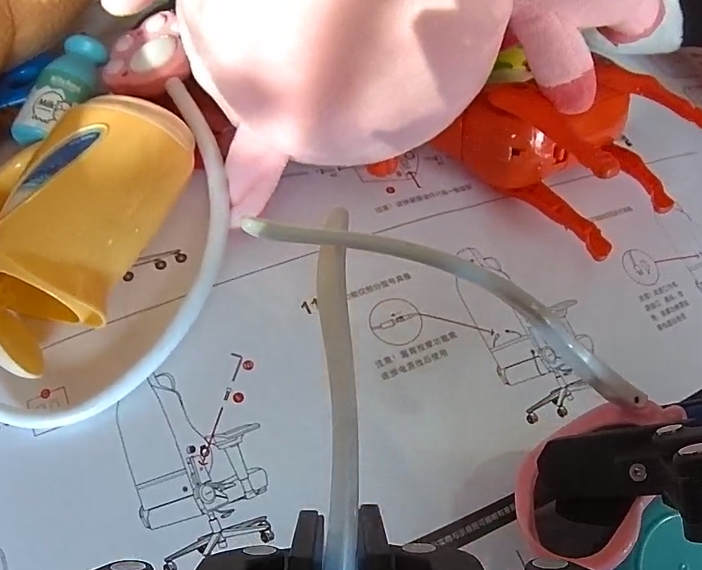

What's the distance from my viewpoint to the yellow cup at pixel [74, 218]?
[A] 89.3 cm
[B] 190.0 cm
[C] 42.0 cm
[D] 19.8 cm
[D]
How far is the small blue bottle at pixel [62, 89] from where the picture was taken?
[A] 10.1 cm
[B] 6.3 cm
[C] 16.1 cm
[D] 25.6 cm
[D]
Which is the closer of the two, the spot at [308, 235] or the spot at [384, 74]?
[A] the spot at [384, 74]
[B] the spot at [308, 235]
[A]
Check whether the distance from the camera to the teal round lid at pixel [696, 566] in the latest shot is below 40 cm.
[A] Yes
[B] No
[A]
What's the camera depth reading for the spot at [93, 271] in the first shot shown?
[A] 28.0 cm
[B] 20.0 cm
[B]
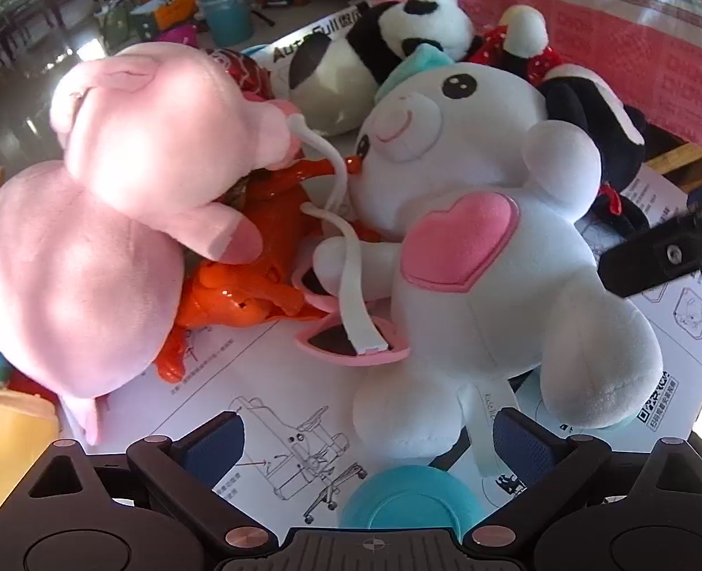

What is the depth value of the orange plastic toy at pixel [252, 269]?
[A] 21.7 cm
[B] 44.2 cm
[A]
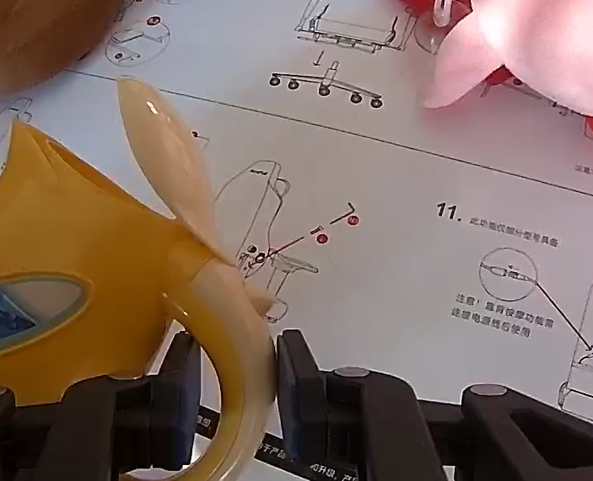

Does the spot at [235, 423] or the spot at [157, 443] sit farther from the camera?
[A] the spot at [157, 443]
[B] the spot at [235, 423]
[B]
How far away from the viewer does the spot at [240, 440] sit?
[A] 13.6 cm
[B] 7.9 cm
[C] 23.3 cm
[A]
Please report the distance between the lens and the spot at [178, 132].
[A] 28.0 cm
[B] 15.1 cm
[B]
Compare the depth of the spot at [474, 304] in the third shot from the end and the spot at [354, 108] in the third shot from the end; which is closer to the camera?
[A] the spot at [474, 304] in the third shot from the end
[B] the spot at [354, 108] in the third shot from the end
[B]
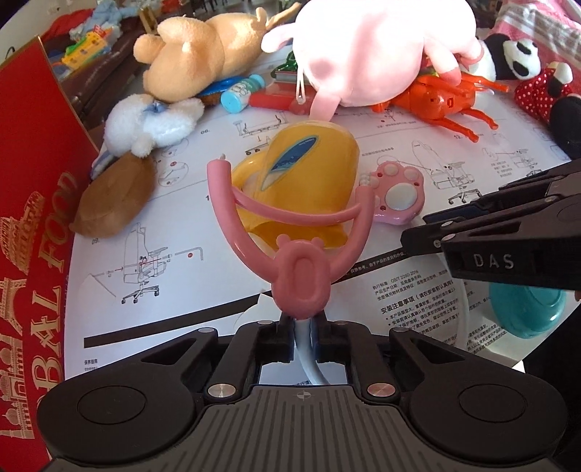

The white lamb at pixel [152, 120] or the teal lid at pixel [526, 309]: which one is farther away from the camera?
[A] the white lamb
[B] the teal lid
[A]
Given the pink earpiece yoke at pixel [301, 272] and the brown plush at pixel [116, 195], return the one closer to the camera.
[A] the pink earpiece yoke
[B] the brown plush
[A]
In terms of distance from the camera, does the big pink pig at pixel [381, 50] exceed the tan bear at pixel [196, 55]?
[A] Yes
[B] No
[B]
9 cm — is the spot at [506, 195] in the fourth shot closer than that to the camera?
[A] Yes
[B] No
[B]
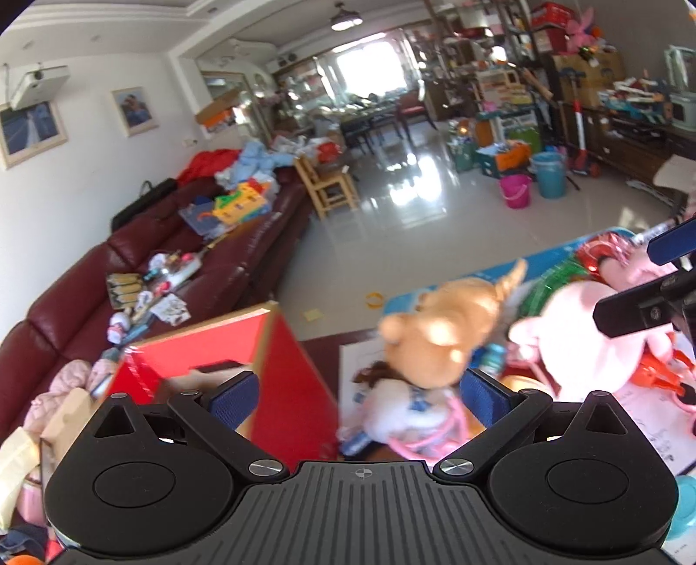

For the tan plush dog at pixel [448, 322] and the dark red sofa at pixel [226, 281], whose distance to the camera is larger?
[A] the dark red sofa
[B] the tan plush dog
[A]
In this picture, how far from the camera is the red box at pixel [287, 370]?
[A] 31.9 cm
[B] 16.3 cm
[A]
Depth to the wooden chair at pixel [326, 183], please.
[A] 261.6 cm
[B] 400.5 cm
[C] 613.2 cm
[A]
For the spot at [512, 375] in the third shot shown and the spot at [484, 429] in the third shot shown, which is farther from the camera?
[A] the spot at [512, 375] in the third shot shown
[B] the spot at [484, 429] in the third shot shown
[A]
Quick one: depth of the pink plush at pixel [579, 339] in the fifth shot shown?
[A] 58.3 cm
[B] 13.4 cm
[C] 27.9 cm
[C]
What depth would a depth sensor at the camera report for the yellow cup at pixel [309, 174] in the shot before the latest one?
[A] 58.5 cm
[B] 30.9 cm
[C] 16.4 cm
[C]
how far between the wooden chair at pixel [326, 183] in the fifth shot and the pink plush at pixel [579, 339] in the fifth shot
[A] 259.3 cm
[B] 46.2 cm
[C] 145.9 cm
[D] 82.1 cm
[A]
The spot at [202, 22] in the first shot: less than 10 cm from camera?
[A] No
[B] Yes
[A]
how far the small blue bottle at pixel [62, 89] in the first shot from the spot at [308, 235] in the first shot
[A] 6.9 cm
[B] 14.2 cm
[B]
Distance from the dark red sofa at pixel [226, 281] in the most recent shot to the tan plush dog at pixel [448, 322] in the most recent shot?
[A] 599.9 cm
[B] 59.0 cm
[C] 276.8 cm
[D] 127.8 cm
[D]
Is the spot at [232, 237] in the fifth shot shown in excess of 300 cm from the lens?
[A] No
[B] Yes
[A]
